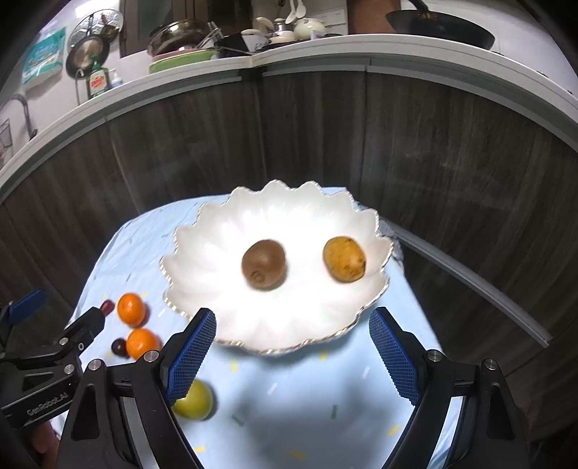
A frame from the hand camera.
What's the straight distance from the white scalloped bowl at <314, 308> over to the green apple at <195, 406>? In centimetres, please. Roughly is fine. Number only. 17
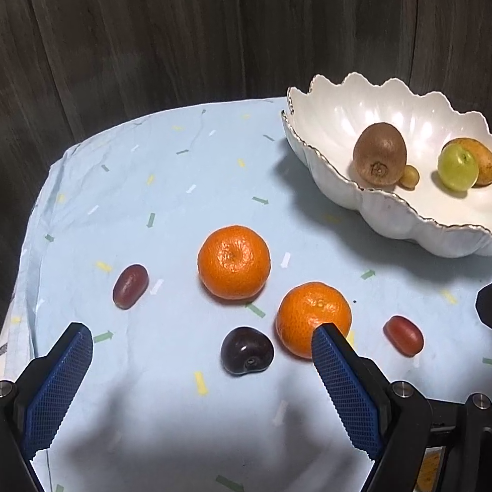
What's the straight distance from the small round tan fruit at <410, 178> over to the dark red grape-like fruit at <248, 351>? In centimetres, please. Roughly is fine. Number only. 23
